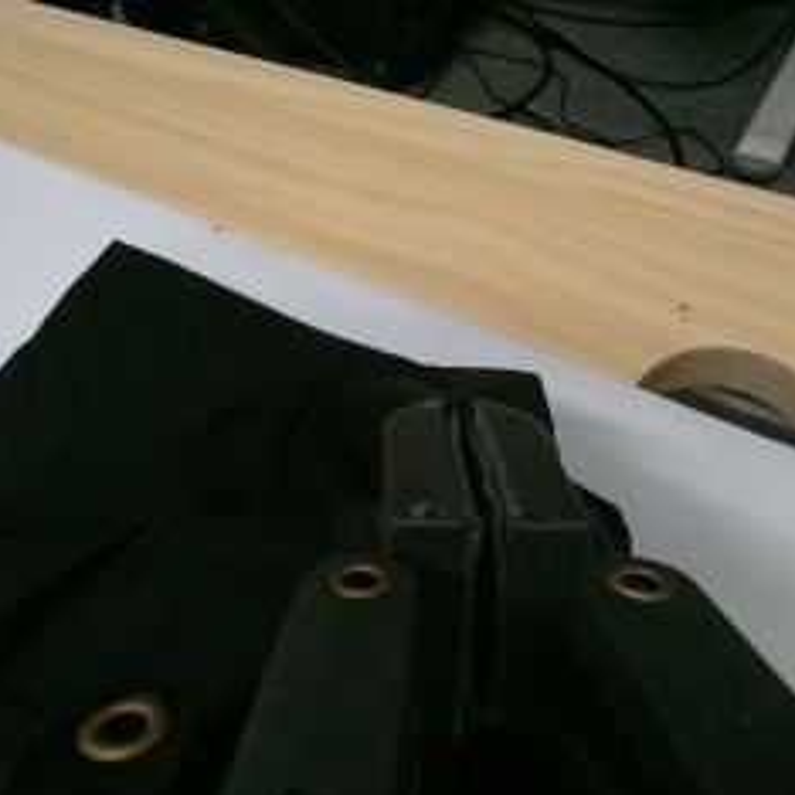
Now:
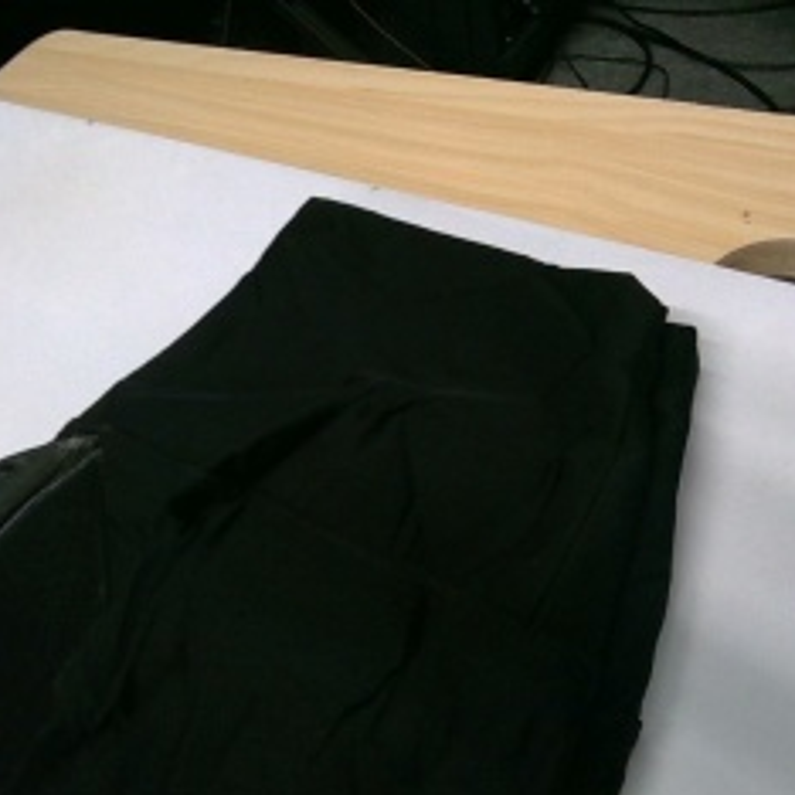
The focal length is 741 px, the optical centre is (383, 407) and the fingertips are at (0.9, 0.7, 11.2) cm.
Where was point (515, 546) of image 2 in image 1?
out of view
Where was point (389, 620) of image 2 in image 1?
out of view
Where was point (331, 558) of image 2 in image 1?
out of view
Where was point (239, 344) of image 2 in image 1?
out of view
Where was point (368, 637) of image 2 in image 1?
out of view
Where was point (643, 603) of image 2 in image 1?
out of view
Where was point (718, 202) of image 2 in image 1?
[650, 287]
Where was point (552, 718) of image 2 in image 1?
out of view
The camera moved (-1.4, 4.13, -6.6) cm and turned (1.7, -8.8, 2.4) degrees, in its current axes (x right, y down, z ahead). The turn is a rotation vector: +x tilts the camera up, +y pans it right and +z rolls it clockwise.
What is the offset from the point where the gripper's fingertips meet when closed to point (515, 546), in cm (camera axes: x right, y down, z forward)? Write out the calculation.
In image 1: out of view, so can't triangulate
Depth ≈ 17.0 cm
Right of the camera = (x − centre x) × depth / focal length = (515 − 383) × 17.0 / 741 = 3.0 cm
Down from the camera = (y − centre y) × depth / focal length = (546 − 407) × 17.0 / 741 = 3.2 cm
Offset = (right, down, depth) − fingertips = (3.0, 3.2, 17.0) − (0.9, 0.7, 11.2) = (2.1, 2.5, 5.8) cm
Between the fingers? no
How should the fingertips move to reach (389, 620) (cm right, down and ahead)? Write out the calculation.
In image 1: out of view, so can't triangulate
Depth ≈ 17.2 cm
Right of the camera = (x − centre x) × depth / focal length = (389 − 383) × 17.2 / 741 = 0.1 cm
Down from the camera = (y − centre y) × depth / focal length = (620 − 407) × 17.2 / 741 = 4.9 cm
Offset = (right, down, depth) − fingertips = (0.1, 4.9, 17.2) − (0.9, 0.7, 11.2) = (-0.8, 4.2, 6.0) cm
Between the fingers? no
